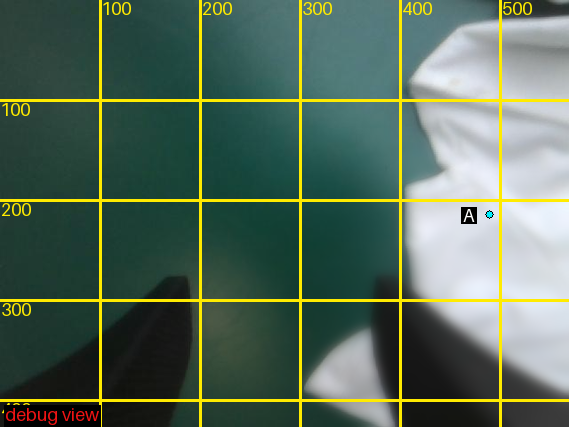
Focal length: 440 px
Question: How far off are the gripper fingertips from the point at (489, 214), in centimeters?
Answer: 18.1

